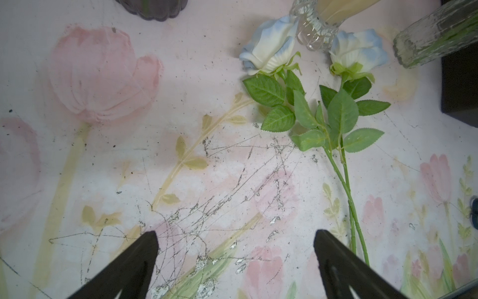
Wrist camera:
To aim at the large rose @ [266, 53], where should the TCP go, across and up or down?
A: 4cm to the right; 9cm down
B: 4cm to the left; 9cm down
C: 4cm to the left; 9cm up
D: 4cm to the right; 9cm up
D
What lateral correction lines the TCP up with the thin green flower stem @ [327, 153]?
A: 14cm to the right
B: 14cm to the left
A
Depth to the thin green flower stem @ [327, 153], please.
A: 26cm
B: 13cm
C: 18cm
D: 9cm
A
Along the direction of approach, how far does the large rose @ [266, 53] lie ahead of the tips?
A: 17cm
B: 27cm
A
